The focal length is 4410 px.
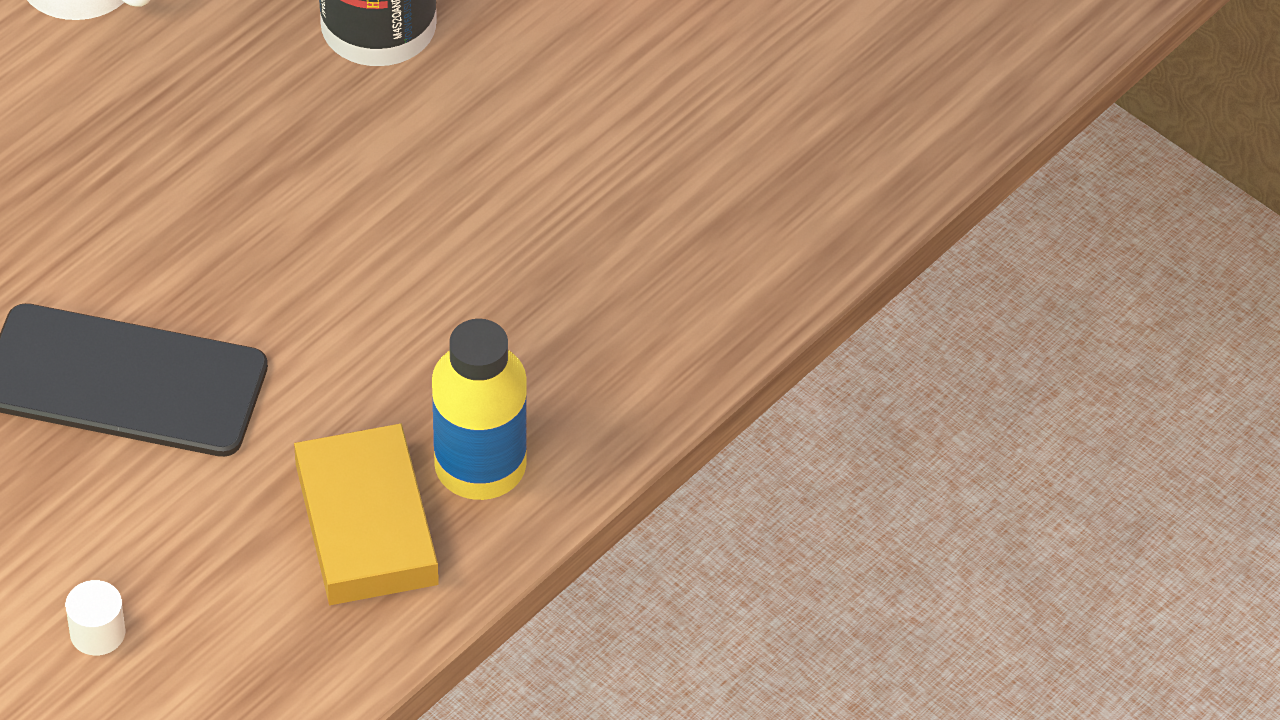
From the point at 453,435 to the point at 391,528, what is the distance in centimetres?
5.8

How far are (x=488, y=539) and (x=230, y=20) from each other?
38.7 cm

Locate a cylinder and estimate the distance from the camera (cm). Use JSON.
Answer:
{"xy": [95, 617], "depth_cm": 223.7}

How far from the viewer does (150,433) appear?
2329 mm

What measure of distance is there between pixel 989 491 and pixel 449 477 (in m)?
1.098

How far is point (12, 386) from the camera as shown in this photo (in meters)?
2.345

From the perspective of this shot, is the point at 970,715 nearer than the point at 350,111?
No

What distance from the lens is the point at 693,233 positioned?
2.427 m

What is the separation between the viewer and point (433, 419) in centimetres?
229.4

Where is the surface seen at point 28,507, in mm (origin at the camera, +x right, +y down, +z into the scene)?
(-320, 77, 2309)

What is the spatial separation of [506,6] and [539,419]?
292 millimetres

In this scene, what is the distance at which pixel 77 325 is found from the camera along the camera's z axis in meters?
2.370

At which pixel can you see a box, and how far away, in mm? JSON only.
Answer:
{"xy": [366, 514], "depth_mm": 2285}

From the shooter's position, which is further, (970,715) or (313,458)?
(970,715)

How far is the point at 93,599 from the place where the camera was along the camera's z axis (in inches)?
88.33

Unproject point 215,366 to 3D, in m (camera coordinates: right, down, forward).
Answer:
(-0.227, 0.003, 2.356)

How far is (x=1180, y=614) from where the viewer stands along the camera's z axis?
328.3cm

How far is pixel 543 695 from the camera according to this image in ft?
10.595
